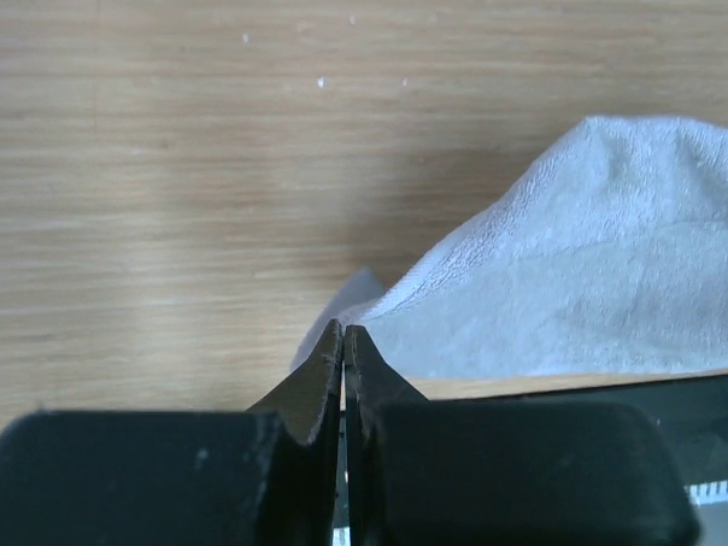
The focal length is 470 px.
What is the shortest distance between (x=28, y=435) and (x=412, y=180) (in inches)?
14.39

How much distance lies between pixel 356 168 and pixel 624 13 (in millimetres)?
258

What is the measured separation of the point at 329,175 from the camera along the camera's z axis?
37.2 cm

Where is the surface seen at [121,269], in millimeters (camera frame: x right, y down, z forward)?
(-186, -3, 358)

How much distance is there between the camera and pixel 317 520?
6.5cm

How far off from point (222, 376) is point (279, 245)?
0.382ft

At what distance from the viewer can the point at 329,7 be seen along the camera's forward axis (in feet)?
1.161

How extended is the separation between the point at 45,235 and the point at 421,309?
286mm

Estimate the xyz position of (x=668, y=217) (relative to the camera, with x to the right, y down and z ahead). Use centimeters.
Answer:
(19.6, -3.6, 30.4)

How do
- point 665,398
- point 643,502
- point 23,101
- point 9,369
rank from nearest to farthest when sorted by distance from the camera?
point 643,502, point 23,101, point 9,369, point 665,398

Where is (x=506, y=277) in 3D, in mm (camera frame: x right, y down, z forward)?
(104, 4, 348)

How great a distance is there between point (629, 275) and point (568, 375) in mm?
126

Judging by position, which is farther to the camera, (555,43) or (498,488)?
(555,43)

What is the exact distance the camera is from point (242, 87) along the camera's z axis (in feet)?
1.157

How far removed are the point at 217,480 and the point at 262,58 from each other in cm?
37.1

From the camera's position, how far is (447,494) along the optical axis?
0.031 metres

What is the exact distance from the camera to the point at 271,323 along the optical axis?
38.2 centimetres

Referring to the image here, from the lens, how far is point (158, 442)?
0.106 ft

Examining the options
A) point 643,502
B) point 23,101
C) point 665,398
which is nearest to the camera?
point 643,502

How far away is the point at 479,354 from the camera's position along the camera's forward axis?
0.376 meters

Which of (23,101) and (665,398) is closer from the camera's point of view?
(23,101)

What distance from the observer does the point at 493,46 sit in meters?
0.376

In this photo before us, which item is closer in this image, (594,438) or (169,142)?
(594,438)
